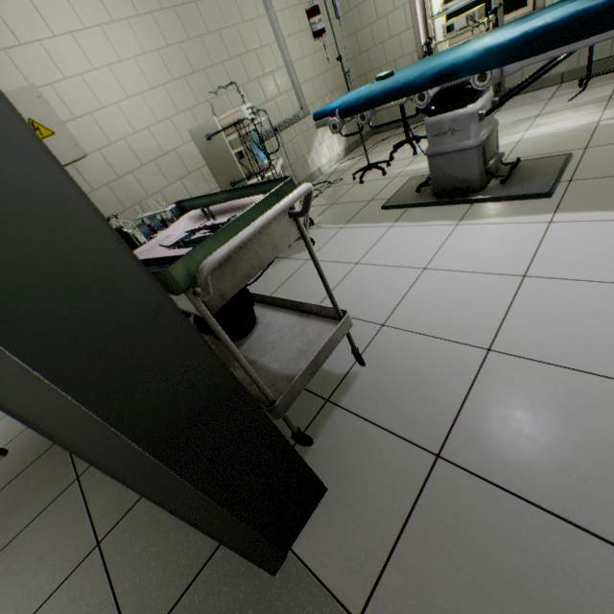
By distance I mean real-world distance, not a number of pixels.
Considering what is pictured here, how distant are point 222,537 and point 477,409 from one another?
2.98 ft

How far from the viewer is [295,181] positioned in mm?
4199

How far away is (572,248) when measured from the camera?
150 cm

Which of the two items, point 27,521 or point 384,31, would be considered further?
point 384,31

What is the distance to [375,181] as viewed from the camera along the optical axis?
336cm

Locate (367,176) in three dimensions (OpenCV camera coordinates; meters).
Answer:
(0.72, -1.54, 3.61)

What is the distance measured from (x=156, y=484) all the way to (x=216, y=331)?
1.27 ft

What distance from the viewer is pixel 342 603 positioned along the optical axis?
84 cm

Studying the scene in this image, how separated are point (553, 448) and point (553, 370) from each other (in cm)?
30

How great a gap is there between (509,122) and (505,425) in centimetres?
342

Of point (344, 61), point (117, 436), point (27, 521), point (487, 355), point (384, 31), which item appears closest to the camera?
point (117, 436)

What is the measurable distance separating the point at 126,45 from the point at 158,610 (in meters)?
3.83

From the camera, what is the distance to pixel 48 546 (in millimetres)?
1368

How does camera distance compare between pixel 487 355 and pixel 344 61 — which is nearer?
pixel 487 355

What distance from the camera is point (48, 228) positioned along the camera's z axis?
460 mm

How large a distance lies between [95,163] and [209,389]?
2.91m

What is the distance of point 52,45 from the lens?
236 centimetres

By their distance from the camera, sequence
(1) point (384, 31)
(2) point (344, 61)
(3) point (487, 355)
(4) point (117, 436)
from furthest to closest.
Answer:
(2) point (344, 61) → (1) point (384, 31) → (3) point (487, 355) → (4) point (117, 436)

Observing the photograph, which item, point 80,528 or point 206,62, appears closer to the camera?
point 80,528

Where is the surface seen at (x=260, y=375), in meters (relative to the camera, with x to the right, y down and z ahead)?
(-0.20, 0.29, 1.31)

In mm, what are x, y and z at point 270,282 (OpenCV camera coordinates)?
(-300, -199, 2496)

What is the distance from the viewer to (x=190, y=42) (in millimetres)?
3020

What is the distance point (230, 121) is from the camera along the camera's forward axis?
218cm
